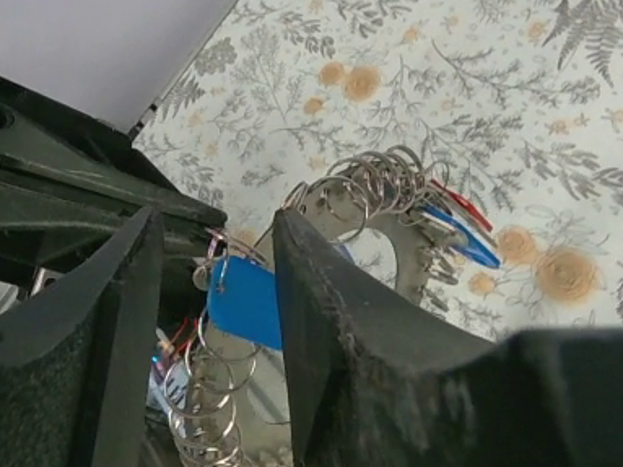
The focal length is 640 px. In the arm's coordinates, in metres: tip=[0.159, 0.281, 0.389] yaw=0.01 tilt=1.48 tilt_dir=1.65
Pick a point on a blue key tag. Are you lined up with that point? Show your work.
Blue key tag: at (243, 296)
Spot straight below the gripper: (589, 433)
Gap right in the image ≈ -0.024 m
Gap up in the image ≈ -0.001 m
Image right, in the arm's axes = (cos(yaw), sin(yaw)) = (cos(0.01), sin(0.01)) = (1.000, 0.010)
Image up, in the arm's axes = (-sin(yaw), cos(yaw)) = (-0.010, 1.000)
Move = gap right * image right + gap up * image up = -0.024 * (1.000, 0.010) + (-0.001) * (-0.010, 1.000) = (-0.024, -0.001) m
Target = tip + move = (0.159, 0.281) + (-0.024, -0.001) = (0.135, 0.280) m
Distance to move = sqrt((-0.024)^2 + (-0.001)^2) = 0.024 m
Lined up (within 0.02 m)? 0.024 >= 0.02, so no
